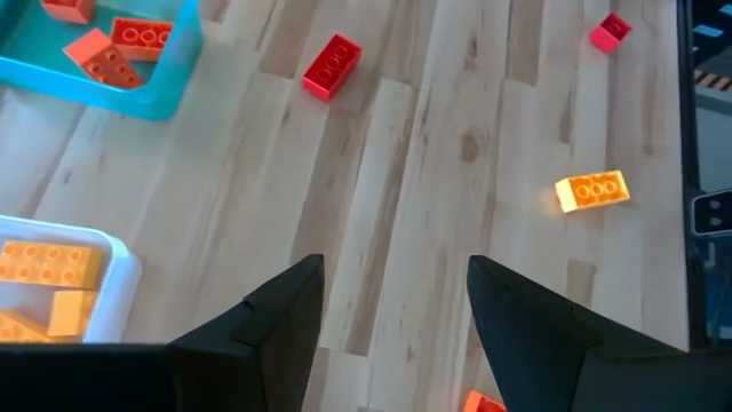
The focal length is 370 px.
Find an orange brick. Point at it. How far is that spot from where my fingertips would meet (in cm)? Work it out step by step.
Where the fingertips would meet: at (402, 274), depth: about 11.0 cm
Orange brick: at (93, 52), depth: about 29.6 cm
Ahead = object depth - fingertip depth = 29.6 - 11.0 = 18.6 cm
Right of the fingertips: about -23.2 cm
Down from the fingertips: about -14.6 cm
Straight-line distance = sqrt(ahead^2 + right^2 + down^2) = sqrt(18.6^2 + (-23.2)^2 + (-14.6)^2) = 33.1 cm
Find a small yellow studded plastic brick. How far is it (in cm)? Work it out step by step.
Location: (598, 189)
Edges: (558, 196), (625, 184)
Apparent size = sqrt((625 - 558)^2 + (196 - 184)^2) = 68 px
Actual size: about 7.0 cm
Depth = focal length * actual size / apparent size = 370 * 7.0 / 68 = 38.1 cm
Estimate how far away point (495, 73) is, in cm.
42.2
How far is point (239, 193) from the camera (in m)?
0.35
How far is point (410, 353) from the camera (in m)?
0.33
